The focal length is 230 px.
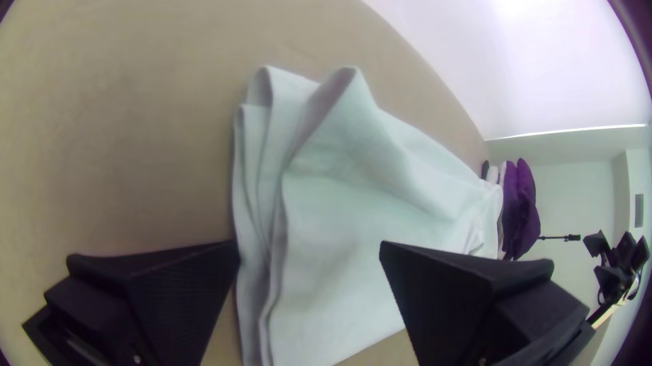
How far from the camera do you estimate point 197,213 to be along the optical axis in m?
0.10

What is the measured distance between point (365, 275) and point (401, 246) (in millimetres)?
75

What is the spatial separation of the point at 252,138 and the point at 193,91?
41 mm

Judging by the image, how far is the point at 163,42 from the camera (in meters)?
0.09

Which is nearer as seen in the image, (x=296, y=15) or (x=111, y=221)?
(x=111, y=221)

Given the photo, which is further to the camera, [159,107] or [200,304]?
[159,107]

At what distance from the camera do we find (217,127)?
0.11 meters

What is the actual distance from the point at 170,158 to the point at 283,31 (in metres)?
0.12

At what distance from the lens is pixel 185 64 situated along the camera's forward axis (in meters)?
0.10

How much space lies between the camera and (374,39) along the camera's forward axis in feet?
0.70

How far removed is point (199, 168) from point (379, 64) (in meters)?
0.20

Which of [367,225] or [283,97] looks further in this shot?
[367,225]

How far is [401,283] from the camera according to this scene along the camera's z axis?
86mm

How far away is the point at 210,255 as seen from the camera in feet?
0.26

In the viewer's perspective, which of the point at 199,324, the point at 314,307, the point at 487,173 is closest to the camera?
the point at 199,324

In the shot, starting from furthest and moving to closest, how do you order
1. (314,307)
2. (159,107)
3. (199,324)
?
(314,307) > (159,107) > (199,324)

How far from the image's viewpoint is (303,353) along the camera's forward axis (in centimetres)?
12.2

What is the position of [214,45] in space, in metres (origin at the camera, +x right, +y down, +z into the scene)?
(-0.054, -0.081, 0.108)

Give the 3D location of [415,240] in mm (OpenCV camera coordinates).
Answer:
(97, 48, 194)

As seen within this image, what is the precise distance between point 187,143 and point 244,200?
0.135 ft

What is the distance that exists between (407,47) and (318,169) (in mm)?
276

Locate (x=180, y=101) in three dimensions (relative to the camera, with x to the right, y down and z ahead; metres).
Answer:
(-0.064, -0.043, 0.098)

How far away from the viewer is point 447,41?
399mm
